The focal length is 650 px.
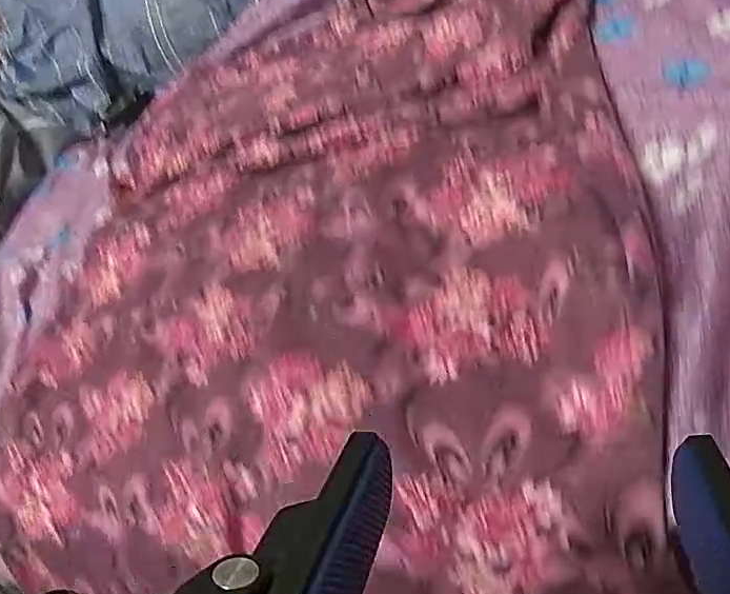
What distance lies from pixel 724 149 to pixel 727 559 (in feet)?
0.822

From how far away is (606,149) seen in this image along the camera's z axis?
29.6 centimetres

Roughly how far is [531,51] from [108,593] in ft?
1.333

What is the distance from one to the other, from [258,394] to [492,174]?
162 millimetres

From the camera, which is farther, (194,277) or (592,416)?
(194,277)

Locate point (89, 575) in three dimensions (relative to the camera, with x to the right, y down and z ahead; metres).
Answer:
(-0.166, 0.155, 0.322)

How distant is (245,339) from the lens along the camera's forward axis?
0.334 meters

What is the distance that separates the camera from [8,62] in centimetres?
75.5

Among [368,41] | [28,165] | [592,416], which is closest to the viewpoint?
[592,416]

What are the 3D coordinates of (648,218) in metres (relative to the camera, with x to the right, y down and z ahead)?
(0.126, -0.035, 0.266)

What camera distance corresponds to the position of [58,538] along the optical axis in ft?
1.132

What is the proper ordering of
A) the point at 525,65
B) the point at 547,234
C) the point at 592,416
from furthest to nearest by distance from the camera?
1. the point at 525,65
2. the point at 547,234
3. the point at 592,416

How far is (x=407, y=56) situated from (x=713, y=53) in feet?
0.710

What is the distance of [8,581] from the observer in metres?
0.352

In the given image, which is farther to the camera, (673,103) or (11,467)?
(11,467)

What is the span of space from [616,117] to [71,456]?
1.259 ft

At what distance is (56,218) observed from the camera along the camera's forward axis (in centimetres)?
60.1

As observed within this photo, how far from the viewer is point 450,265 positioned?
0.990 ft

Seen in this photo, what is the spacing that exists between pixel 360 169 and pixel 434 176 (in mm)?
52

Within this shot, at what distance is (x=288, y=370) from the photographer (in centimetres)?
30.9

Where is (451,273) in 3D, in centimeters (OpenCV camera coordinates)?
(4.1, -1.1, 29.8)

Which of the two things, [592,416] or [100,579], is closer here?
[592,416]

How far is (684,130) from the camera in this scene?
28.7 cm
